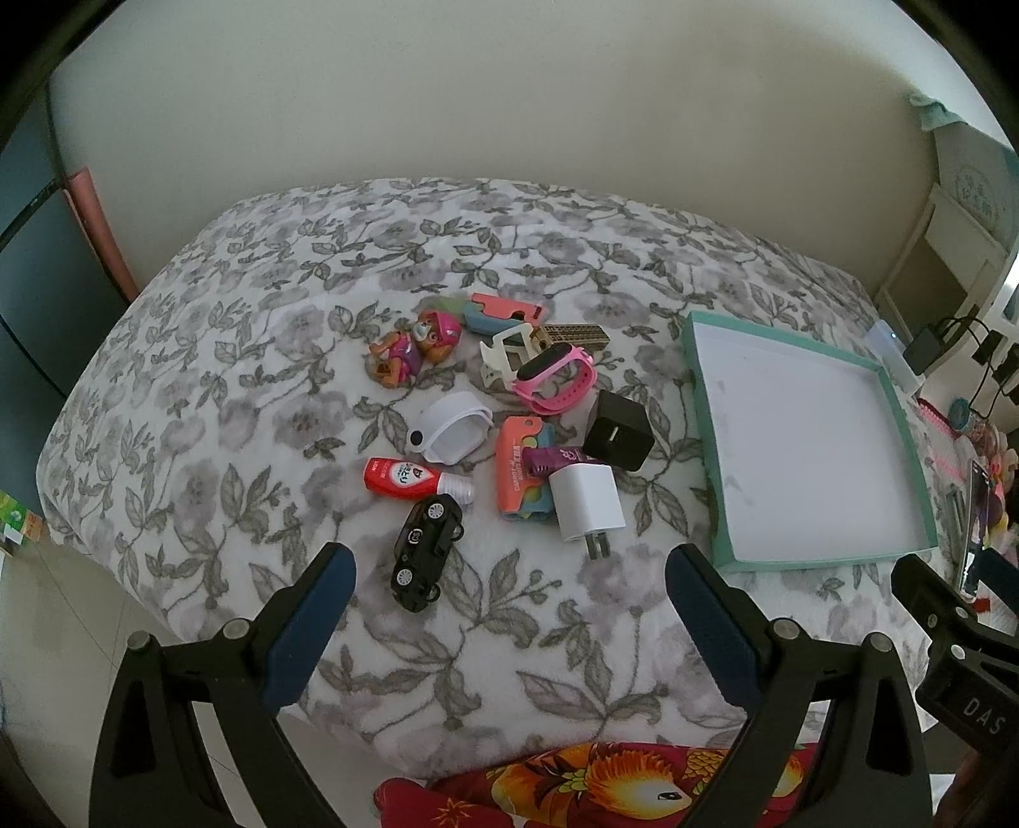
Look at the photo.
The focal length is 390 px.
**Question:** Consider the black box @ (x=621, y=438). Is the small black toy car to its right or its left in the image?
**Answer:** Left

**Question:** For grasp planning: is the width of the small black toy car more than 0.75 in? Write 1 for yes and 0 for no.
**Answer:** 1

